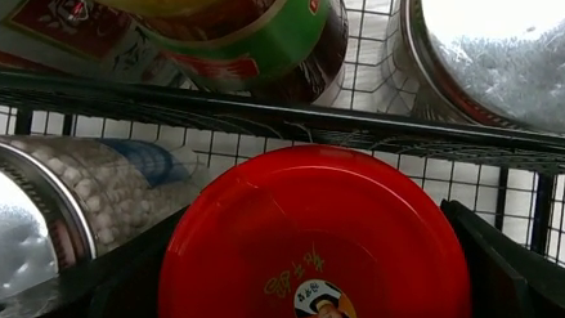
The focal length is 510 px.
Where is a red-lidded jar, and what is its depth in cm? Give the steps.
Pixel: (313, 299)
Edges: (160, 299), (469, 299)
Span in the image = 469 - 160 = 309 px
Real span ≈ 5.8 cm
Depth = focal length × real span / span in the image = 510 × 5.8 / 309 = 9.6 cm
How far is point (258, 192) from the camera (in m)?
0.094
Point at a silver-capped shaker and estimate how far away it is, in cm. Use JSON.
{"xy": [556, 5], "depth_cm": 9.2}
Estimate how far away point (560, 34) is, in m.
0.092
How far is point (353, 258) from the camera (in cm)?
9.5
